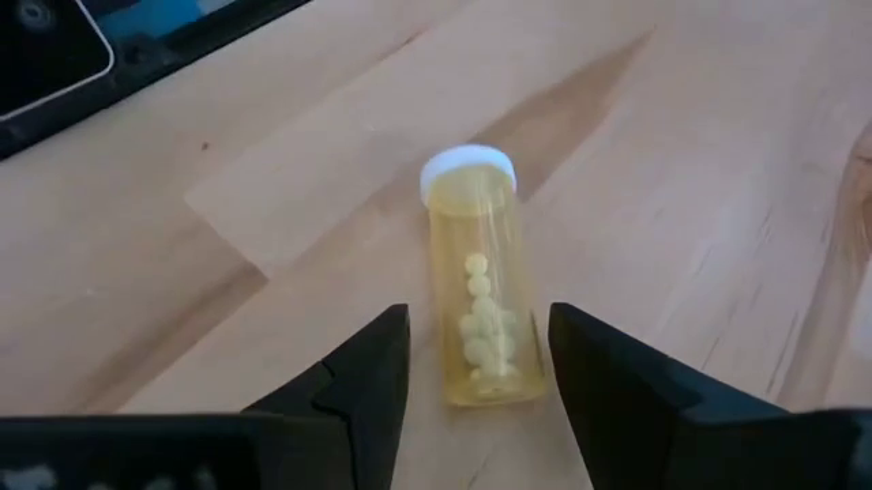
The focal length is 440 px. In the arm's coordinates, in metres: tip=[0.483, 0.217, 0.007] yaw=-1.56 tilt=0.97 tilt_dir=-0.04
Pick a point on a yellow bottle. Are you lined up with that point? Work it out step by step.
Yellow bottle: at (481, 286)
Where the gripper would land if lowered straight down: (486, 323)
Error right in the picture: about -0.001 m
Error up in the picture: about 0.010 m
Picture right, in the arm's axes = (cos(yaw), sin(yaw)) = (cos(-1.56), sin(-1.56)) = (0.011, -1.000)
Picture up, in the arm's axes = (-sin(yaw), cos(yaw)) = (1.000, 0.011)
Move = error right * picture right + error up * picture up = -0.001 * (0.011, -1.000) + 0.010 * (1.000, 0.011) = (0.010, 0.001) m
New position = tip + move = (0.483, 0.217) + (0.010, 0.001) = (0.493, 0.218) m
Length of the move = sqrt(0.010^2 + 0.001^2) = 0.010 m
Lined up (within 0.02 m)? 0.010 < 0.02, so yes
